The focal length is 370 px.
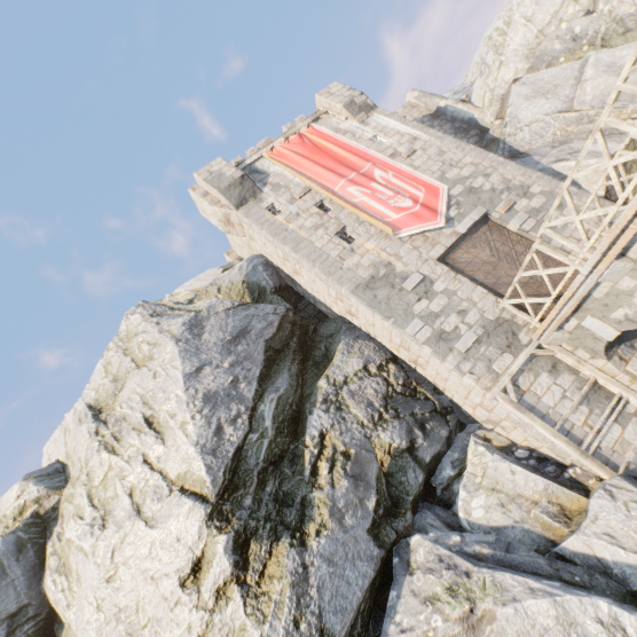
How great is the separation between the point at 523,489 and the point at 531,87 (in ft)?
61.3

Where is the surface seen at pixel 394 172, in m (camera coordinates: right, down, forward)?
(3.19, -6.09, 15.28)

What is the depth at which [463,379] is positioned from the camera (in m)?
10.5

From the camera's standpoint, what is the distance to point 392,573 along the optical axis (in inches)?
348

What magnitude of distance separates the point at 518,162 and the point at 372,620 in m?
18.6

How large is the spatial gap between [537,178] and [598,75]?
6296 millimetres

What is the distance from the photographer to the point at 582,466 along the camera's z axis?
893 cm

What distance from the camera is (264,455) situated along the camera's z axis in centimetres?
997

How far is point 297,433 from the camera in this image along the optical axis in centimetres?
1095

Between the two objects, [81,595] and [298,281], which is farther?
[298,281]

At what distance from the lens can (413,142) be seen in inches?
642

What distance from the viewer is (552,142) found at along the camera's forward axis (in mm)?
16271

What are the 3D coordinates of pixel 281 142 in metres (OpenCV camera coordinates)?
(-1.70, -8.16, 17.16)

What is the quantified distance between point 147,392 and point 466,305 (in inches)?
424

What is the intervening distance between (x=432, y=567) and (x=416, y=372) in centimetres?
588

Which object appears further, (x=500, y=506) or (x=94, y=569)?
(x=94, y=569)

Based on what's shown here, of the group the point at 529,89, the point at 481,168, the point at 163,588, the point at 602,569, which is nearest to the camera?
the point at 602,569

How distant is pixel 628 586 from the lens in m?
6.81

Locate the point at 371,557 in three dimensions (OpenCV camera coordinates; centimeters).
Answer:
(125, 556, 843)

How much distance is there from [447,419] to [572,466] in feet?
11.1

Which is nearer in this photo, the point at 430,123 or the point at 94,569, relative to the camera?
the point at 94,569

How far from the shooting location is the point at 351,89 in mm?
18306

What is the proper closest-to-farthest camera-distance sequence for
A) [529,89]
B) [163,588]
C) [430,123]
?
[163,588], [529,89], [430,123]
